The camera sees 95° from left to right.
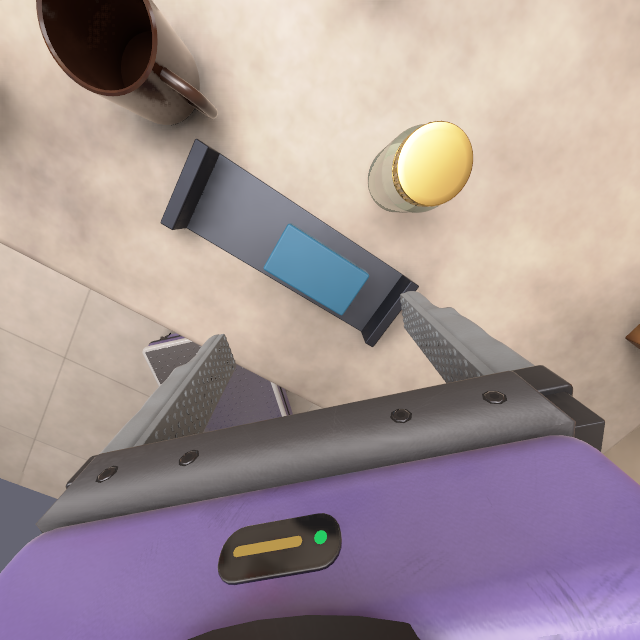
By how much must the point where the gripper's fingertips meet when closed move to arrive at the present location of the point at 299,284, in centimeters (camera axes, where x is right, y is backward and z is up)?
(-2.1, -15.6, 4.8)

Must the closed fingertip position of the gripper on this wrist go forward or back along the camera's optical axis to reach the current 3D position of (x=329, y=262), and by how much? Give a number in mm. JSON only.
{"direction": "forward", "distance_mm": 148}

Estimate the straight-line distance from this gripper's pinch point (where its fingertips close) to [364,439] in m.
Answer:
0.126

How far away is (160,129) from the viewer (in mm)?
337

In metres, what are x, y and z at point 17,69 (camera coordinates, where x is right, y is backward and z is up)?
(-0.326, -0.316, 0.270)

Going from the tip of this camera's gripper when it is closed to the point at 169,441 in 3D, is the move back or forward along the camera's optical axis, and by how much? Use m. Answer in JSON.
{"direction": "back", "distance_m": 0.109}

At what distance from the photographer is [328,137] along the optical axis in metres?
0.343

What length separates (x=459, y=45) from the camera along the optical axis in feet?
1.032

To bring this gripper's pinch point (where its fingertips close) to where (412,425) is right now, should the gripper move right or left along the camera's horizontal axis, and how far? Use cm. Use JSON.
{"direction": "right", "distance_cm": 2.3}

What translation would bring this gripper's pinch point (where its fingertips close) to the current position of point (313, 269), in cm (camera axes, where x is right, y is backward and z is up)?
(-0.4, -15.0, 6.5)

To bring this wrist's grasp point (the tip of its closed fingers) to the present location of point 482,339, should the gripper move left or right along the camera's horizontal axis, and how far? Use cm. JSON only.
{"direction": "right", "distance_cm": 6.3}

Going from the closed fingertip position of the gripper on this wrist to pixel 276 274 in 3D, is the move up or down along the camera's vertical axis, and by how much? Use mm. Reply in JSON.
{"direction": "up", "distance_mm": 59}

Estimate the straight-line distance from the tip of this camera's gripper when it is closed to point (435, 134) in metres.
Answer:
0.193

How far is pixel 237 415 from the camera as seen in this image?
137.5 centimetres

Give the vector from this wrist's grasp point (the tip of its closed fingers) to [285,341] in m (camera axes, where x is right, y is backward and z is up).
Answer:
(-0.048, -0.248, -0.025)

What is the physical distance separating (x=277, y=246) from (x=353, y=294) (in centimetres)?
10.3

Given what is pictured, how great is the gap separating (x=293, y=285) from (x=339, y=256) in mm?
62

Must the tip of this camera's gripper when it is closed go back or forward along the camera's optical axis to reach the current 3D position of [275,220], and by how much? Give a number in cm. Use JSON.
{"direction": "forward", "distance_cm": 18.7}

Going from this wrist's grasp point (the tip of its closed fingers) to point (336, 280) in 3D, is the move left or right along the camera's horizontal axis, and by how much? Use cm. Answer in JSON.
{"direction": "right", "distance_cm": 2.2}

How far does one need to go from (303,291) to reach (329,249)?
0.186 feet
